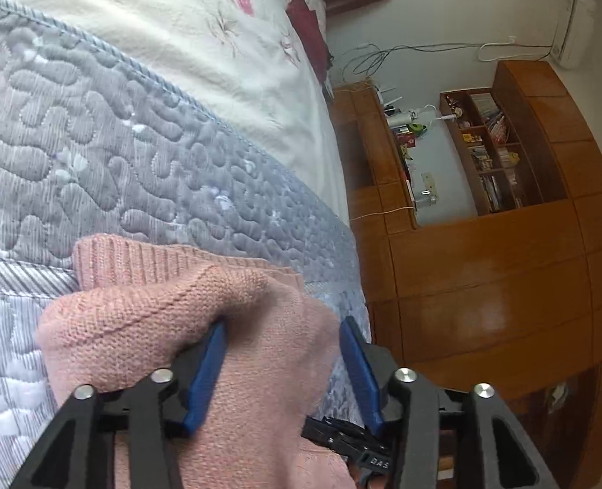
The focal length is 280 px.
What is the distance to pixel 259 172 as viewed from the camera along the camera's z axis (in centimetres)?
29.3

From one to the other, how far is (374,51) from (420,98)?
72.0 centimetres

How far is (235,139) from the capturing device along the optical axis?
0.26m

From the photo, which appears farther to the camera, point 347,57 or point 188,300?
point 347,57

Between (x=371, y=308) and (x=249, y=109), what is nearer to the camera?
(x=249, y=109)

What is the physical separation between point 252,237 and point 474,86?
2.66 meters

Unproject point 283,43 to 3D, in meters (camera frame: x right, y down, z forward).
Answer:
(-0.030, -0.457, 0.507)

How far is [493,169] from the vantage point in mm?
1737

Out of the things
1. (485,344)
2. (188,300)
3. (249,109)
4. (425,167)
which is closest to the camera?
(188,300)

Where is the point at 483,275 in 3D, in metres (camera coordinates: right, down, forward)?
(1.041, 0.169, 1.321)

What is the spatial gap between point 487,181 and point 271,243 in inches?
84.39

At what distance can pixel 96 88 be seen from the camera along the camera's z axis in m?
0.12

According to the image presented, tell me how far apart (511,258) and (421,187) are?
1.05 m

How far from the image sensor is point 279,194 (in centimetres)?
32.6

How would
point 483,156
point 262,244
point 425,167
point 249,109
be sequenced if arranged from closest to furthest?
point 262,244, point 249,109, point 483,156, point 425,167

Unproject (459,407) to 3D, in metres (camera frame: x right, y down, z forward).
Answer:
(0.049, 0.049, 0.063)

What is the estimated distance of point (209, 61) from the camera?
24.2cm

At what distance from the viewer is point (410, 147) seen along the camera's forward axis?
2.22 m

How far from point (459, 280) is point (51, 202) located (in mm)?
1648

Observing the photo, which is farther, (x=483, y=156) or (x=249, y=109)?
(x=483, y=156)

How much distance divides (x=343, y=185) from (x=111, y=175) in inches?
27.76

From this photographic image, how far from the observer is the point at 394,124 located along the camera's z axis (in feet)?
5.79

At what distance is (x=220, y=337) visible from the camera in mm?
105
